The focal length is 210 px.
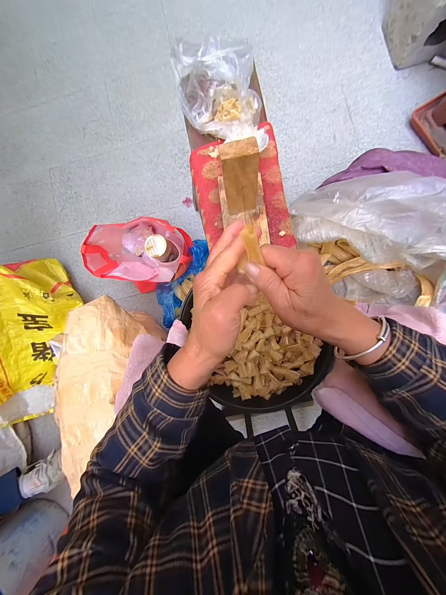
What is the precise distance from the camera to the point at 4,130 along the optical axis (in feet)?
3.146

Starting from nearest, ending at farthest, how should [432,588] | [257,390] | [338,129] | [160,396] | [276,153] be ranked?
[432,588]
[160,396]
[276,153]
[257,390]
[338,129]

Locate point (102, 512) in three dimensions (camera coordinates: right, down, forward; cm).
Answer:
(-11.5, 20.4, 20.3)

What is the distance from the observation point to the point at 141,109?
876 mm

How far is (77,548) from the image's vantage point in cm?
17.4

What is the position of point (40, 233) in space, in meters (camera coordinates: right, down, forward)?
(-0.779, -0.272, 0.914)

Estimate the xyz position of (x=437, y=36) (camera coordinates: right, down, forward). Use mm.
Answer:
(672, -818, 672)

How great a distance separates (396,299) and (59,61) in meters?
1.611

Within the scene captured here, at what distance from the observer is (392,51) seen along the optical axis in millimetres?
751

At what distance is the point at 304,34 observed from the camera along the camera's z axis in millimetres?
802

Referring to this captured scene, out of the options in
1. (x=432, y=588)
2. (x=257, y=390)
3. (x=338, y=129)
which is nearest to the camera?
(x=432, y=588)

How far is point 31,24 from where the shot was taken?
101.7 centimetres

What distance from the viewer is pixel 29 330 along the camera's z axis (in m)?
0.768

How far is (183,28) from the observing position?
870 millimetres

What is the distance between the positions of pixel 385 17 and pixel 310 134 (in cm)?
48.2

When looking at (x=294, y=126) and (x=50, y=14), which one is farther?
(x=50, y=14)

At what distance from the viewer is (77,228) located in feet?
2.902

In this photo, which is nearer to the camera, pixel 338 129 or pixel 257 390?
pixel 257 390

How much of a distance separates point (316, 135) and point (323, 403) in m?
0.900

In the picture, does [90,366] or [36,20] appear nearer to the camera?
[90,366]

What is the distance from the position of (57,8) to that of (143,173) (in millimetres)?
978

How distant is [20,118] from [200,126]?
1.179m

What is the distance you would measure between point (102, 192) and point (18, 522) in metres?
1.192
